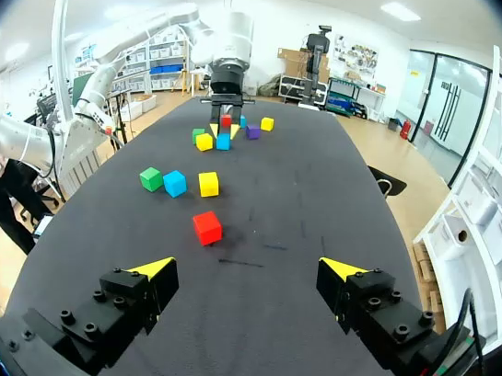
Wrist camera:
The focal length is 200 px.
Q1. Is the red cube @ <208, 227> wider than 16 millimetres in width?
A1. Yes.

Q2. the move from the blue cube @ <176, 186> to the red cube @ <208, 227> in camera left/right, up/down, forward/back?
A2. Right by 72 millimetres, then down by 56 millimetres, then back by 66 millimetres.

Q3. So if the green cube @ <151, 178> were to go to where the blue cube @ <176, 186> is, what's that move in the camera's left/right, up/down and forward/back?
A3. Right by 50 millimetres, then down by 14 millimetres, then forward by 1 millimetre.

